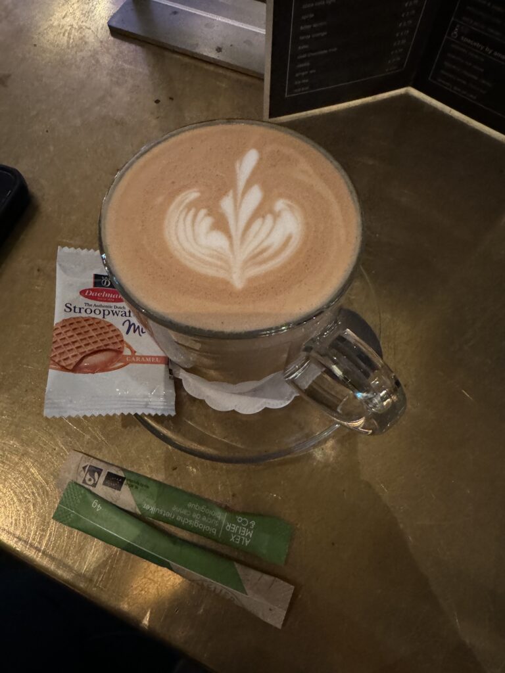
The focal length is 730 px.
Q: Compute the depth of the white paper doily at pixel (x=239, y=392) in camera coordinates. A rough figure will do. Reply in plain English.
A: Roughly 317 mm from the viewpoint.
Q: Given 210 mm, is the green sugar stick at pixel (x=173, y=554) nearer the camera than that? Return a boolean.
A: False
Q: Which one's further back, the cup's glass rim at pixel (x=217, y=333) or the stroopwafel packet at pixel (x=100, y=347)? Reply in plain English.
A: The stroopwafel packet is more distant.
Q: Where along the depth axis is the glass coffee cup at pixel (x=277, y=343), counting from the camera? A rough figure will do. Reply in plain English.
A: 267 mm, roughly.
